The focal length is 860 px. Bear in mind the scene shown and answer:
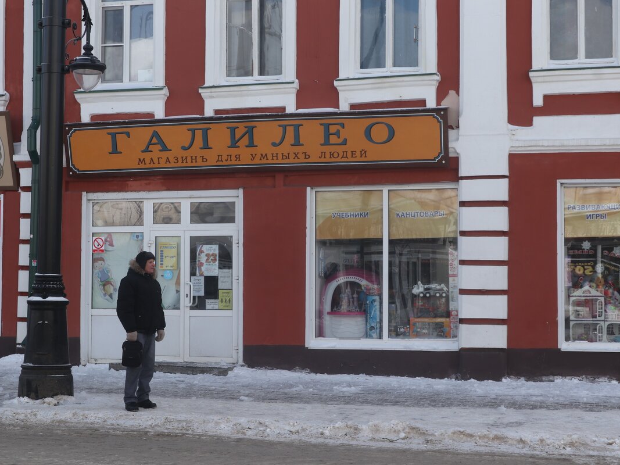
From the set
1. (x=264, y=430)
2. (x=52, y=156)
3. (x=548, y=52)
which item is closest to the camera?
(x=264, y=430)

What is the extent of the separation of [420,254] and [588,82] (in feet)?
10.9

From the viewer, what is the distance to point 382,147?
40.0 feet

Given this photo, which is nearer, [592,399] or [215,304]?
[592,399]

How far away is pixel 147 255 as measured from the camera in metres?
9.52

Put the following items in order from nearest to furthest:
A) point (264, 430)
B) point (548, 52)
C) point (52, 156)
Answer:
point (264, 430), point (52, 156), point (548, 52)

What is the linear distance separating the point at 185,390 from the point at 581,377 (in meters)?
5.29

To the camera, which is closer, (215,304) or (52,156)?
(52,156)

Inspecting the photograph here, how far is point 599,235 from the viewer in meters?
11.8

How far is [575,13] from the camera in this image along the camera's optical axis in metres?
12.1

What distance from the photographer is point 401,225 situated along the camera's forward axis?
12.5 metres

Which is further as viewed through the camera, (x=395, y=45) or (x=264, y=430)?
(x=395, y=45)

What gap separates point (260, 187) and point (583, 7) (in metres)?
5.25

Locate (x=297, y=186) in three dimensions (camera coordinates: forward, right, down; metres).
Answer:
(12.70, -0.19, -0.68)

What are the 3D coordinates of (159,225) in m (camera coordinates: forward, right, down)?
(13.35, -2.33, -0.10)

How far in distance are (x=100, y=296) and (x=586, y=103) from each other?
779 centimetres

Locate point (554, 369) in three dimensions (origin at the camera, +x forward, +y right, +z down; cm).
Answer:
(1170, 332, 186)

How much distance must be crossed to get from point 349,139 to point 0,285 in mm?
6166

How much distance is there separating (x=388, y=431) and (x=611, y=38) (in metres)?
6.80

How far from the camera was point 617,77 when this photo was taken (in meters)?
11.6

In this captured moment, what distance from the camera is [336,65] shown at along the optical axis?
41.3 ft

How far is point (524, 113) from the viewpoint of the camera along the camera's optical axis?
11901mm

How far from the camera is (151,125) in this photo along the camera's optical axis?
12.9m
